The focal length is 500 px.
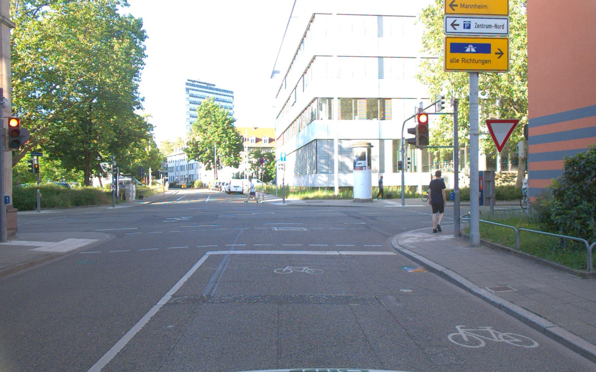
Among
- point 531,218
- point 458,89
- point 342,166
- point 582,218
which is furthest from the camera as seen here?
point 342,166

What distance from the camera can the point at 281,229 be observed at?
52.9 feet

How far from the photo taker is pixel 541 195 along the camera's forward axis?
470 inches

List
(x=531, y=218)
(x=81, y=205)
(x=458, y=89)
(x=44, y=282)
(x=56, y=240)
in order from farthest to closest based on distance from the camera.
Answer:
1. (x=81, y=205)
2. (x=458, y=89)
3. (x=56, y=240)
4. (x=531, y=218)
5. (x=44, y=282)

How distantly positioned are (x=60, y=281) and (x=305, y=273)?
4179mm

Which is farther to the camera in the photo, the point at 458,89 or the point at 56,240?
the point at 458,89

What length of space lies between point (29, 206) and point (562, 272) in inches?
1280

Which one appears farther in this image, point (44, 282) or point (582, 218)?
point (582, 218)

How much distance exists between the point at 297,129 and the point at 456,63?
168 feet

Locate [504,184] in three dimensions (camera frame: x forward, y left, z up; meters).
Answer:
(37.24, -15.01, -0.14)

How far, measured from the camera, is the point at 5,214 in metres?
13.5

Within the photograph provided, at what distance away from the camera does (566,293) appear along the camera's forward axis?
6805 mm

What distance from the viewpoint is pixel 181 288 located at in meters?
7.47

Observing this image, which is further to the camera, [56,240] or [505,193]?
[505,193]

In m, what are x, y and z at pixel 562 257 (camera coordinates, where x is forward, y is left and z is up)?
(8.68, -4.49, -1.23)

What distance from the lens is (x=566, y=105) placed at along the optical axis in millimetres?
15364

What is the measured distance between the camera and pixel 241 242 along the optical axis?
12960 millimetres

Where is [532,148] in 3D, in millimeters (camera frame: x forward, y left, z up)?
(17171, -7871, 1132)

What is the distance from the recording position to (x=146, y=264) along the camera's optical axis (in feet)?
33.0

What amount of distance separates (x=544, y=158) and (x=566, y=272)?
9559 mm

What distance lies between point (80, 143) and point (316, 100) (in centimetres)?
2173

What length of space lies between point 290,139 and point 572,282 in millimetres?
64881

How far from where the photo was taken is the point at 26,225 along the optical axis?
20188 millimetres
